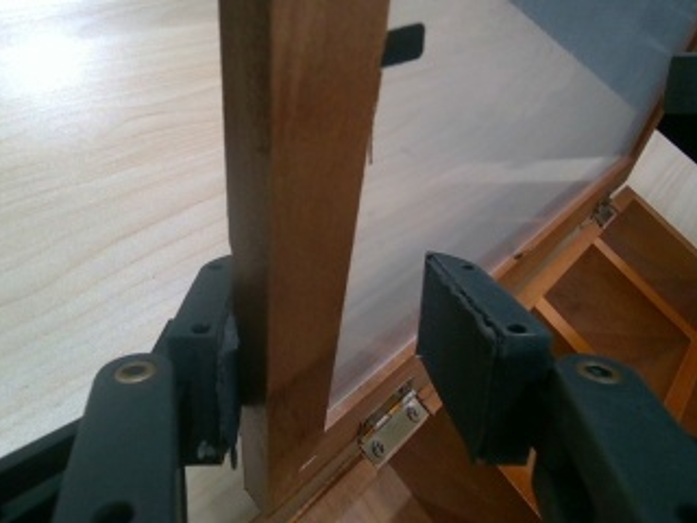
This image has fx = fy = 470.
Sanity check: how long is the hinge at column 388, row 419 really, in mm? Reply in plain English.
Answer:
Along its longest axis, the hinge at column 388, row 419 measures 21 millimeters.
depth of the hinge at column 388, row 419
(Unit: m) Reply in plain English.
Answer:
Seen from the camera, the hinge at column 388, row 419 lies at a depth of 0.115 meters.
